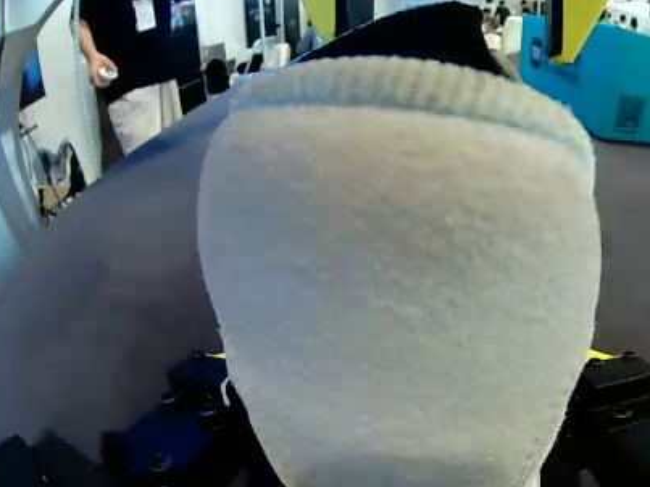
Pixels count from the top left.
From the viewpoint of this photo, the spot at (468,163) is 0.038m away.
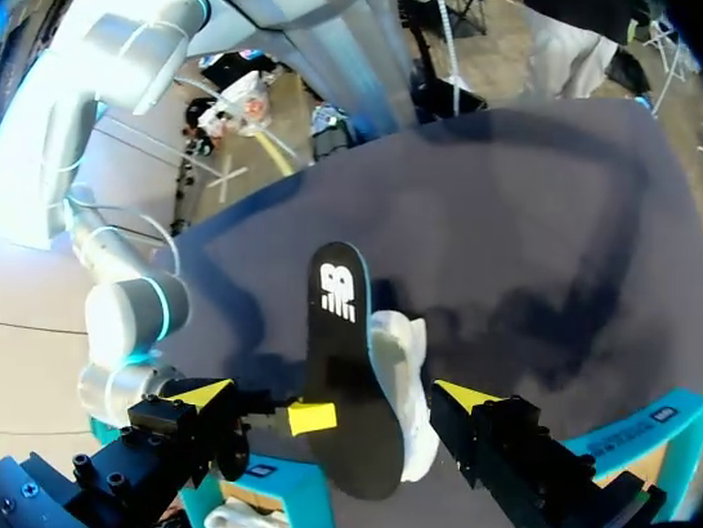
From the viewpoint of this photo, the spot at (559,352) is 0.327m away.
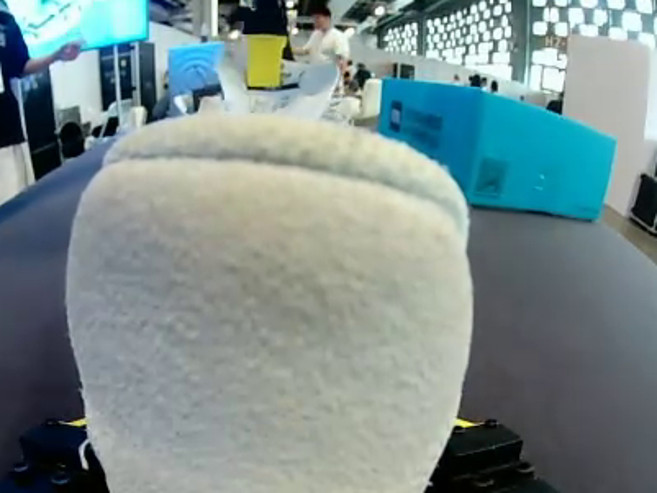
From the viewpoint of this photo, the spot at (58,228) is 0.273m away.
